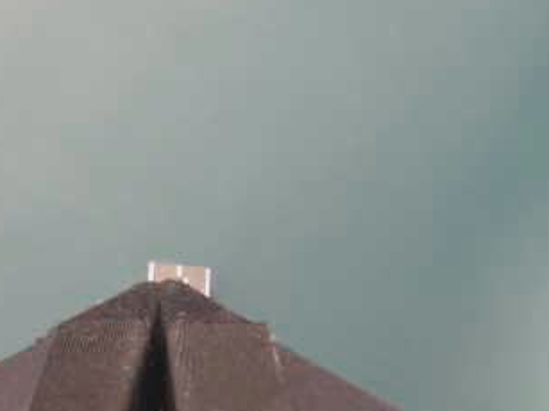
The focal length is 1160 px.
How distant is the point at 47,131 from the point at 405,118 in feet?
0.265

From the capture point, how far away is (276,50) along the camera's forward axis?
279 mm

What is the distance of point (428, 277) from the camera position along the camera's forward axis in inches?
9.68

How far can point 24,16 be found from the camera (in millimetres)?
279

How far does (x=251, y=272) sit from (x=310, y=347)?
2.1 cm

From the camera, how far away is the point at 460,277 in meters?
0.247

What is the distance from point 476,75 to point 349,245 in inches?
2.24

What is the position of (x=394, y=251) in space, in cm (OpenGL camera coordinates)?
(2.5, -1.0, -24.9)

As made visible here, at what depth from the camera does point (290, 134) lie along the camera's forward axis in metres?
0.265

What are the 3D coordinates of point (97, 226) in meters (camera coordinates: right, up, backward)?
(-0.037, -0.004, -0.244)

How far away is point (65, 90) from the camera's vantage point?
0.266 metres

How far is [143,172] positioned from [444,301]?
7.0cm

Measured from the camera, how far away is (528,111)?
0.273 metres

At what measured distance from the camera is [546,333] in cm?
24.1

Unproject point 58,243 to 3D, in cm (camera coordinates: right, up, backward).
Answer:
(-4.5, -0.8, -24.0)

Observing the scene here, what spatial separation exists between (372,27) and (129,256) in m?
0.086

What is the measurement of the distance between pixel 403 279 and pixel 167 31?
8.5cm

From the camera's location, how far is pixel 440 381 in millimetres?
230
